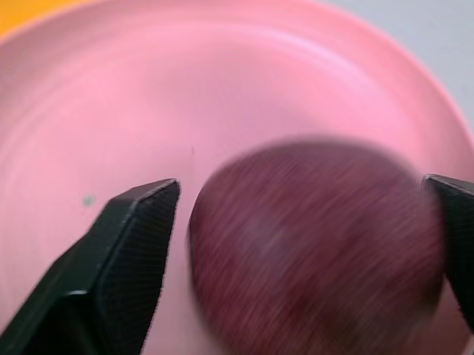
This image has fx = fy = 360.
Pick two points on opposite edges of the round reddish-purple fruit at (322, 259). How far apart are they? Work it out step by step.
True span ≈ 5.9 cm
Edge pixels: (190, 259), (443, 259)
Span in pixels = 443 - 190 = 253 px
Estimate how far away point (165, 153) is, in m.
0.14
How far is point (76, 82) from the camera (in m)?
0.15
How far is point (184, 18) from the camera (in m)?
0.17
